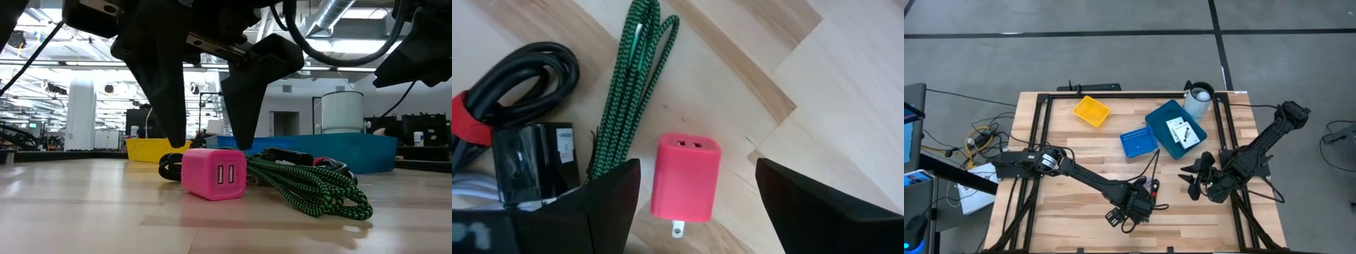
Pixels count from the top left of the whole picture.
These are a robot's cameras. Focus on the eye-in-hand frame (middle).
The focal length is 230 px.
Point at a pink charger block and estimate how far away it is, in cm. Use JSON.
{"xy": [684, 176], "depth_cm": 11.3}
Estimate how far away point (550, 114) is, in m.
0.141
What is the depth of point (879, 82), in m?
0.133
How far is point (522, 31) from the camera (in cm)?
13.2
